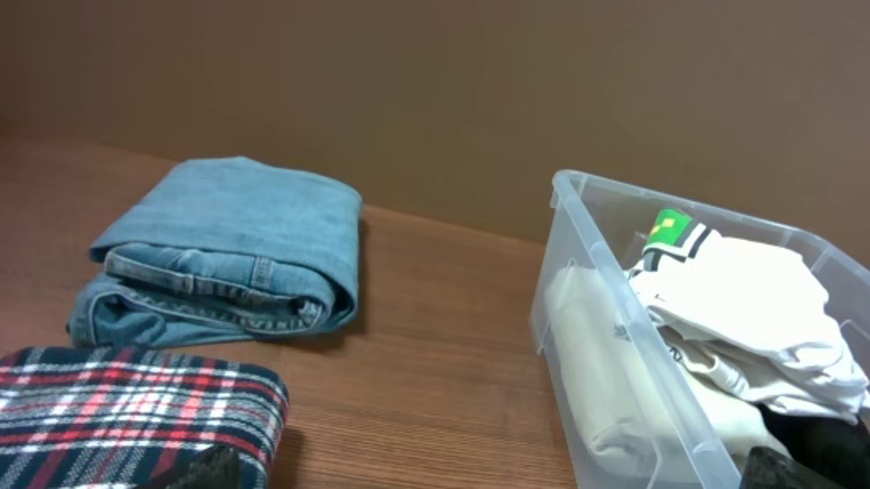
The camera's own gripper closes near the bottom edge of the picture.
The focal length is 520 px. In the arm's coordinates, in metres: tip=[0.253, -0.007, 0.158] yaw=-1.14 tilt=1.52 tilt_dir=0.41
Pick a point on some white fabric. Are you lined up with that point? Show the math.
White fabric: at (615, 401)
Going straight down, the gripper lands: below the picture
Error right in the picture ≈ 0.101 m
Error up in the picture ≈ 0.159 m
Picture right, in the arm's axes = (cos(yaw), sin(yaw)) = (cos(-1.14), sin(-1.14)) = (0.418, -0.909)
Picture up, in the arm's axes = (-sin(yaw), cos(yaw)) = (0.909, 0.418)
Move = error right × picture right + error up × picture up = 0.101 × (0.418, -0.909) + 0.159 × (0.909, 0.418) = (0.187, -0.025) m
Goal = tip + move = (0.253, -0.007) + (0.187, -0.025) = (0.440, -0.032) m
Distance to move = √(0.187² + (-0.025)²) = 0.189 m
Lined up (within 0.02 m)? 0.189 ≥ 0.02, so no
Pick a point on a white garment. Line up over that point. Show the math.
White garment: at (739, 298)
Going straight down, the gripper lands: below the picture
Error right in the picture ≈ 0.190 m
Error up in the picture ≈ 0.239 m
Picture right, in the arm's axes = (cos(yaw), sin(yaw)) = (cos(-1.14), sin(-1.14)) = (0.418, -0.909)
Picture up, in the arm's axes = (-sin(yaw), cos(yaw)) = (0.909, 0.418)
Move = error right × picture right + error up × picture up = 0.190 × (0.418, -0.909) + 0.239 × (0.909, 0.418) = (0.297, -0.073) m
Goal = tip + move = (0.253, -0.007) + (0.297, -0.073) = (0.550, -0.080) m
Distance to move = √(0.297² + (-0.073)²) = 0.306 m
Already lined up (within 0.02 m)? 0.306 ≥ 0.02, so no
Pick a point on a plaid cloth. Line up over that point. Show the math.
Plaid cloth: at (101, 414)
Going straight down, the gripper lands: below the picture
Error right in the picture ≈ -0.144 m
Error up in the picture ≈ 0.104 m
Picture right, in the arm's axes = (cos(yaw), sin(yaw)) = (cos(-1.14), sin(-1.14)) = (0.418, -0.909)
Picture up, in the arm's axes = (-sin(yaw), cos(yaw)) = (0.909, 0.418)
Move = error right × picture right + error up × picture up = -0.144 × (0.418, -0.909) + 0.104 × (0.909, 0.418) = (0.034, 0.174) m
Goal = tip + move = (0.253, -0.007) + (0.034, 0.174) = (0.287, 0.167) m
Distance to move = √(0.034² + 0.174²) = 0.177 m
Already lined up (within 0.02 m)? 0.177 ≥ 0.02, so no
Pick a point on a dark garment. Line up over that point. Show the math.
Dark garment: at (832, 446)
Going straight down, the gripper lands: below the picture
Error right in the picture ≈ 0.234 m
Error up in the picture ≈ 0.153 m
Picture right, in the arm's axes = (cos(yaw), sin(yaw)) = (cos(-1.14), sin(-1.14)) = (0.418, -0.909)
Picture up, in the arm's axes = (-sin(yaw), cos(yaw)) = (0.909, 0.418)
Move = error right × picture right + error up × picture up = 0.234 × (0.418, -0.909) + 0.153 × (0.909, 0.418) = (0.237, -0.149) m
Goal = tip + move = (0.253, -0.007) + (0.237, -0.149) = (0.490, -0.156) m
Distance to move = √(0.237² + (-0.149)²) = 0.280 m
Already lined up (within 0.02 m)? 0.280 ≥ 0.02, so no
